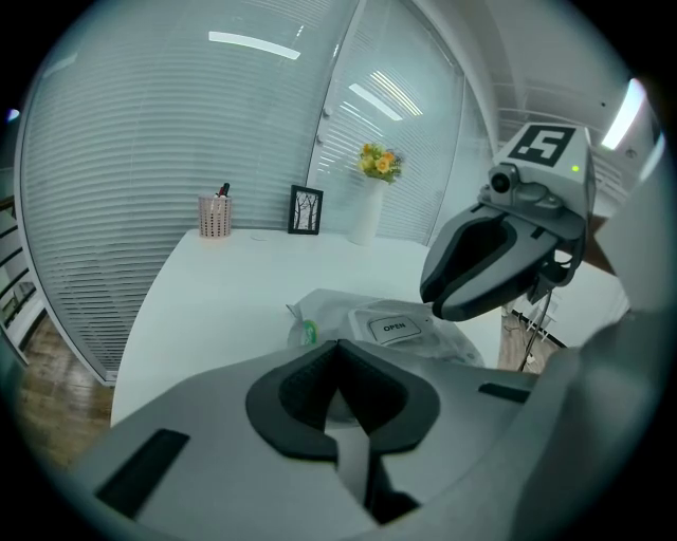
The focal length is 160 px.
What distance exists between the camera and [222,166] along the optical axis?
335mm

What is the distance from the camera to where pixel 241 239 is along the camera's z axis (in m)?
0.355

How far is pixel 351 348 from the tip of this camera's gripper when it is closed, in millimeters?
19

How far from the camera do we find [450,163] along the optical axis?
92.3 centimetres

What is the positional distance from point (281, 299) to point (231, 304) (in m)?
0.063

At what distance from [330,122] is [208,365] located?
0.655 metres

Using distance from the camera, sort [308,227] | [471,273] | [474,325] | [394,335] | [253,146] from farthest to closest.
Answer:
[308,227], [253,146], [474,325], [394,335], [471,273]

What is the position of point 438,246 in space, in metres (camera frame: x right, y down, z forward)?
(0.090, -0.018, 0.128)

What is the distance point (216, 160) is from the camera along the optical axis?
0.317m

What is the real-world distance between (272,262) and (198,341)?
0.626ft

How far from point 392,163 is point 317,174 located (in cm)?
24.6

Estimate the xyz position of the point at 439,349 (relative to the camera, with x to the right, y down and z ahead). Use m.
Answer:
(0.088, 0.071, 0.114)

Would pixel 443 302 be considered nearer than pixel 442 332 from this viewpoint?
Yes

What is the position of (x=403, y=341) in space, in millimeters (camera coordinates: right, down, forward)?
(58, 66, 125)

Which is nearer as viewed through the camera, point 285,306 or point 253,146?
point 285,306

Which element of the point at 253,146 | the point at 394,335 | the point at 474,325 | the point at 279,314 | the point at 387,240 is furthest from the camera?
the point at 387,240

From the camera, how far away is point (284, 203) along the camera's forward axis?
1.588 feet

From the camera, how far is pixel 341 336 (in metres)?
0.120

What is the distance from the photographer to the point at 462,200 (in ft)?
4.399

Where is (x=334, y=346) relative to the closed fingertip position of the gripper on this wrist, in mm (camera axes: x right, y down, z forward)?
(-9, -2, -13)

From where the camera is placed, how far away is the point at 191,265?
206 millimetres

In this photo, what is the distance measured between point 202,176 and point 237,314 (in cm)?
41.6

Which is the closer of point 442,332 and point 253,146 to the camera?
point 442,332

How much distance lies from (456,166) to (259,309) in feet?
5.269

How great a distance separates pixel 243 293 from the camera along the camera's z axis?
0.189 m

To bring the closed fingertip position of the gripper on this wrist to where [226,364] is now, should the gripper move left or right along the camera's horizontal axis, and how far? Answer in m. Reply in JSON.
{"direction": "left", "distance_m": 0.099}

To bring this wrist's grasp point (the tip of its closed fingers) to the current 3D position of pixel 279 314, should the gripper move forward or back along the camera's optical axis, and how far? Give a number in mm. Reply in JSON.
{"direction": "forward", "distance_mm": 64}
